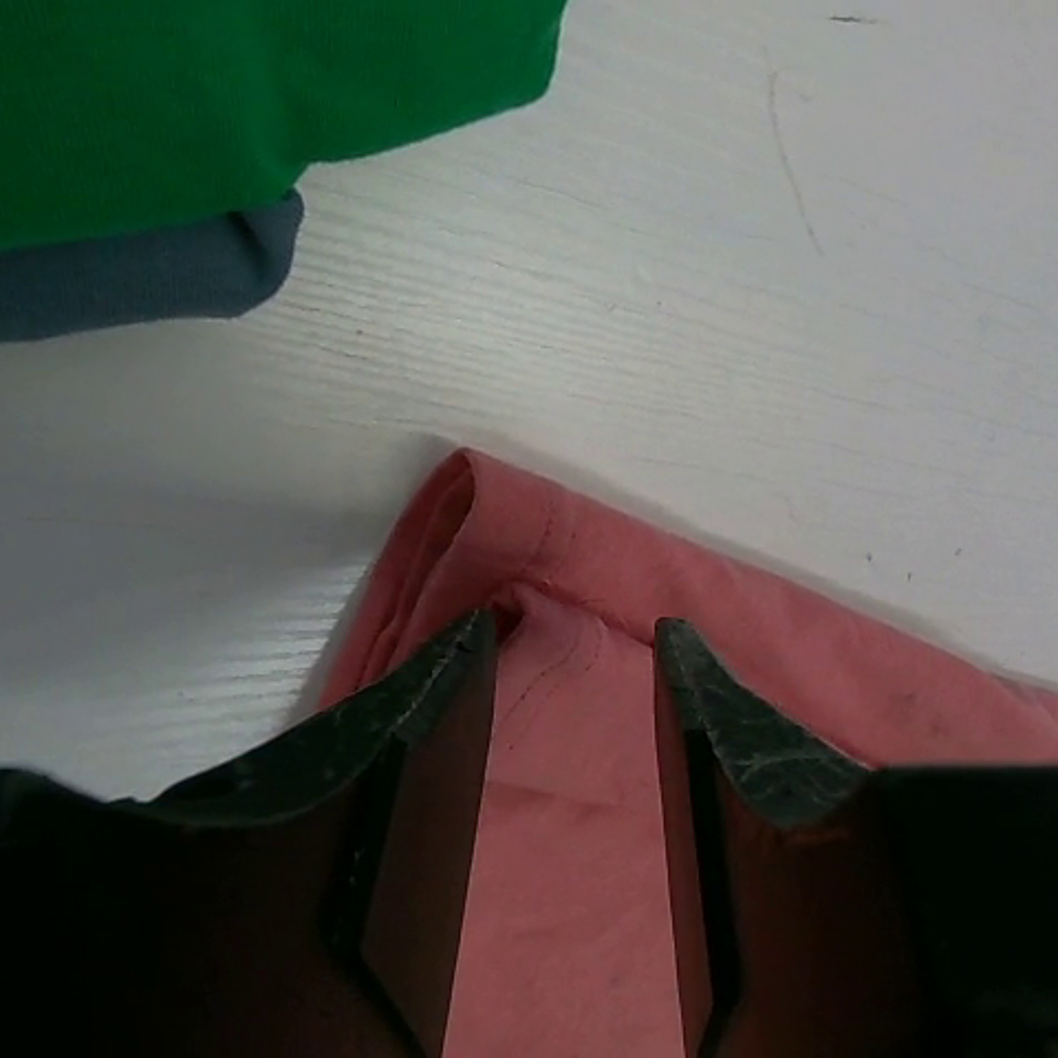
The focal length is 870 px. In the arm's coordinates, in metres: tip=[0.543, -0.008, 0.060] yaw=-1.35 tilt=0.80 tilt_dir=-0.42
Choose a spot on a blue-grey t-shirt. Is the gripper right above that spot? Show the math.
Blue-grey t-shirt: at (113, 285)
Spot straight below the gripper: (528, 605)
Gap right in the image ~ -0.063 m
Gap up in the image ~ 0.058 m
Image right, in the arm's axes = (cos(yaw), sin(yaw)) = (cos(-1.35), sin(-1.35)) = (0.219, -0.976)
Image up, in the arm's axes = (-sin(yaw), cos(yaw)) = (0.976, 0.219)
Move = gap right * image right + gap up * image up = -0.063 * (0.219, -0.976) + 0.058 * (0.976, 0.219) = (0.043, 0.074) m
New position = tip + move = (0.543, -0.008) + (0.043, 0.074) = (0.586, 0.066) m
Distance to move = sqrt(0.043**2 + 0.074**2) = 0.086 m
Lined up (within 0.02 m)? 0.086 >= 0.02, so no
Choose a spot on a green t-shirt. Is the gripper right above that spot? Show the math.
Green t-shirt: at (181, 100)
Spot straight below the gripper: (528, 605)
Gap right in the image ~ -0.055 m
Gap up in the image ~ 0.077 m
Image right, in the arm's axes = (cos(yaw), sin(yaw)) = (cos(-1.35), sin(-1.35)) = (0.219, -0.976)
Image up, in the arm's axes = (-sin(yaw), cos(yaw)) = (0.976, 0.219)
Move = gap right * image right + gap up * image up = -0.055 * (0.219, -0.976) + 0.077 * (0.976, 0.219) = (0.063, 0.071) m
New position = tip + move = (0.543, -0.008) + (0.063, 0.071) = (0.606, 0.063) m
Distance to move = sqrt(0.063**2 + 0.071**2) = 0.095 m
Lined up (within 0.02 m)? 0.095 >= 0.02, so no
